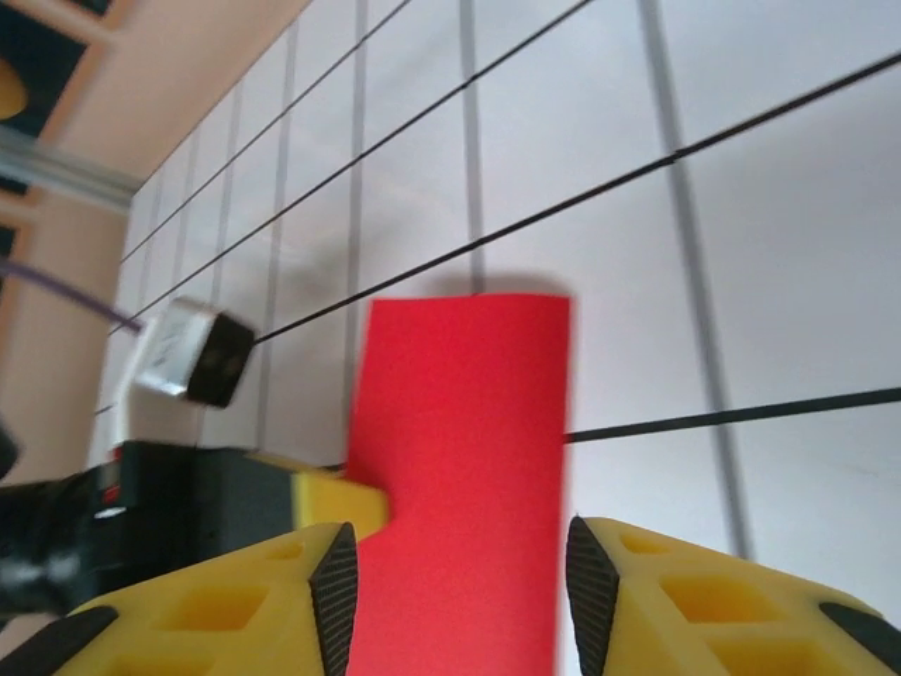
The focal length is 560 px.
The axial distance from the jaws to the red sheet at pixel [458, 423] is 13 cm.
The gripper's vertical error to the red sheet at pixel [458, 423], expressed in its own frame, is 6 cm down.
